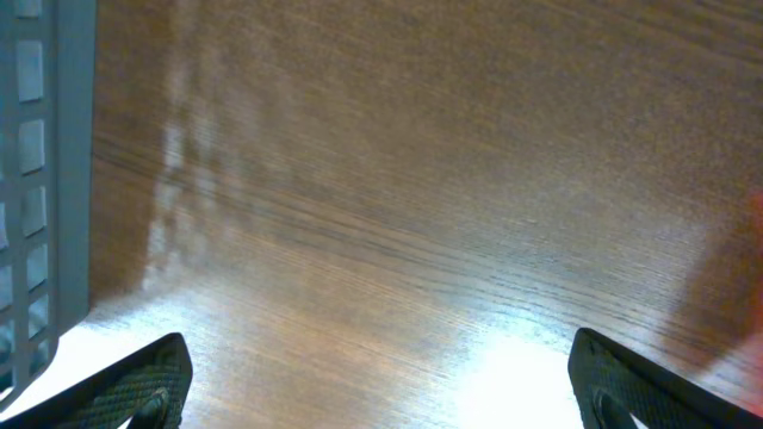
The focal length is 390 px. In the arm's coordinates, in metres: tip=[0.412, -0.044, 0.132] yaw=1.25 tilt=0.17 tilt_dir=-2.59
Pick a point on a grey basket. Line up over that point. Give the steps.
Grey basket: pixel (45, 25)
Spot straight below the gripper: (412, 192)
Offset right in the image ≈ -0.166 m
Offset up in the image ≈ 0.084 m
Image right, in the arm's axes = (cos(yaw), sin(yaw)) = (cos(1.25), sin(1.25)) = (0.315, 0.949)
Image up, in the arm's axes = (-sin(yaw), cos(yaw)) = (-0.949, 0.315)
Move = offset right × image right + offset up × image up = -0.166 × (0.315, 0.949) + 0.084 × (-0.949, 0.315) = (-0.132, -0.131) m
New position = tip + move = (0.412, -0.044) + (-0.132, -0.131) = (0.280, -0.175) m
Distance to move = √((-0.132)² + (-0.131)²) = 0.186 m
Lined up to begin with (within 0.02 m)? 0.186 ≥ 0.02, so no
